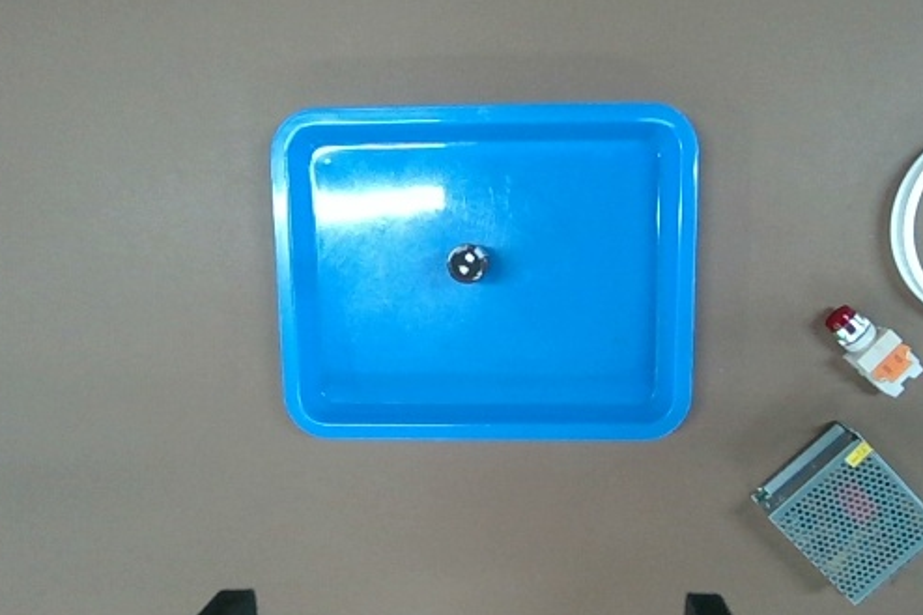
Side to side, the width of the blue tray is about 334 mm.
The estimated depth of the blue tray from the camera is 610 mm.
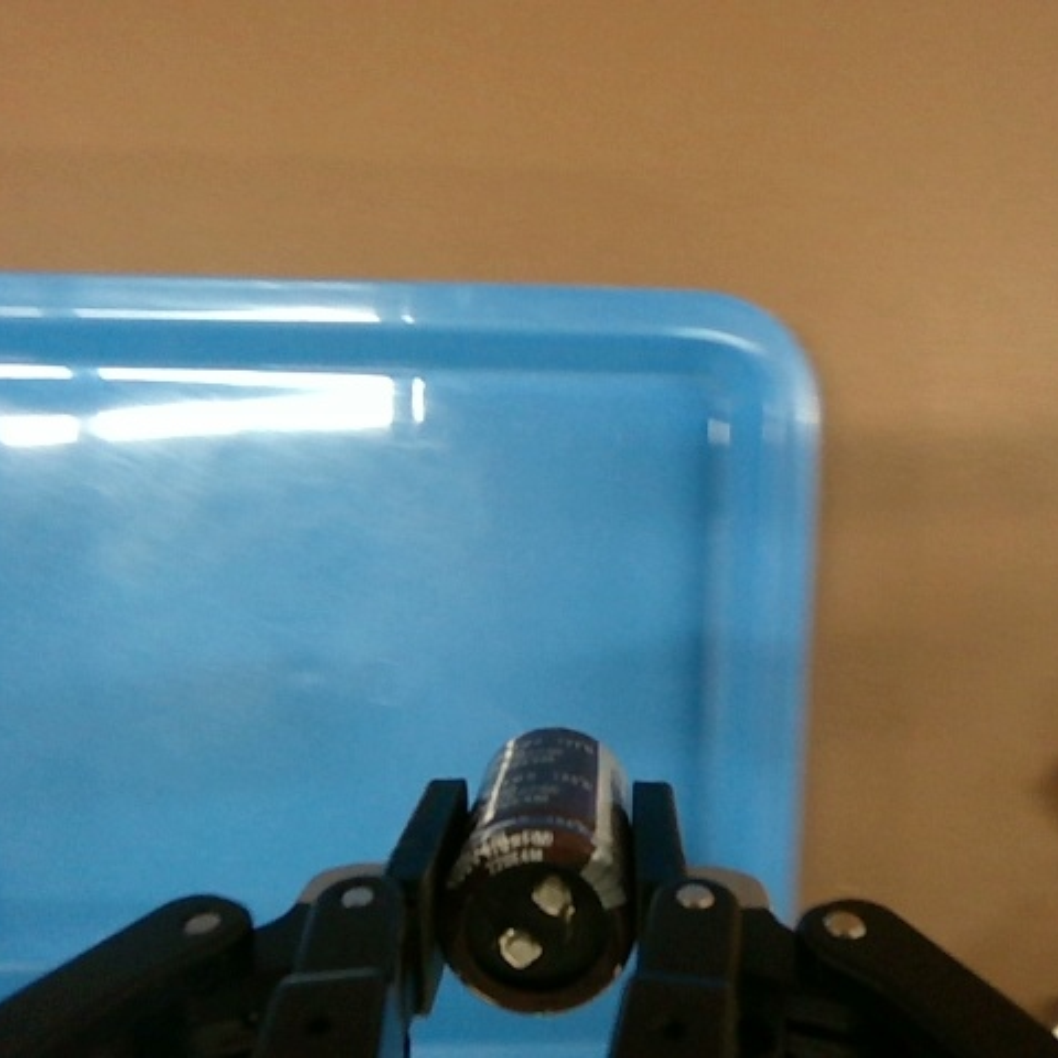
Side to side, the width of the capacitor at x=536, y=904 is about 27 mm.
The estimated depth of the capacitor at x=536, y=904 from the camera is 123 mm.
